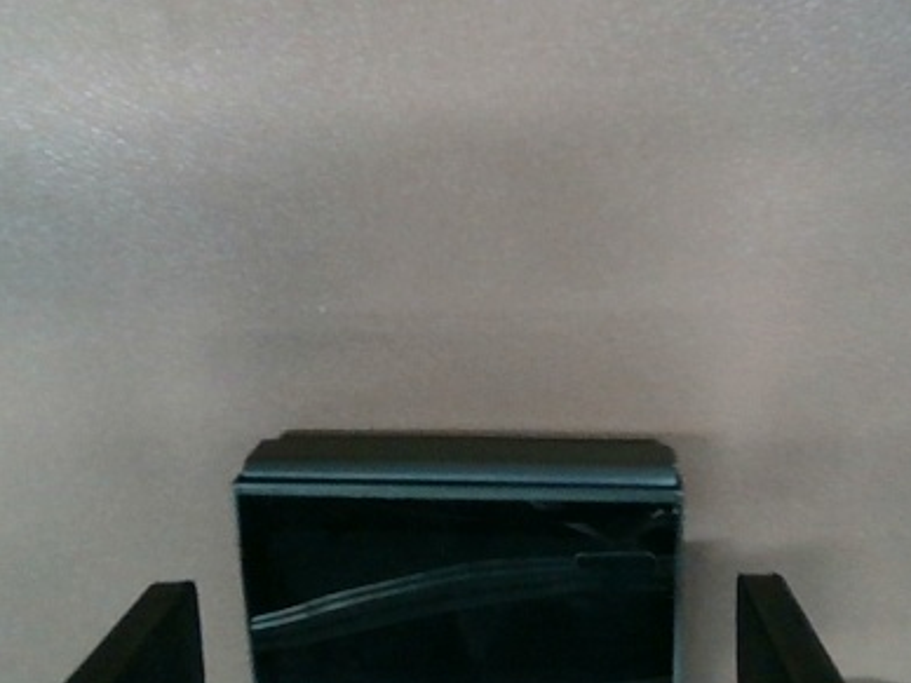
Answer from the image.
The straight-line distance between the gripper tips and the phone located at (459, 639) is 2 centimetres.
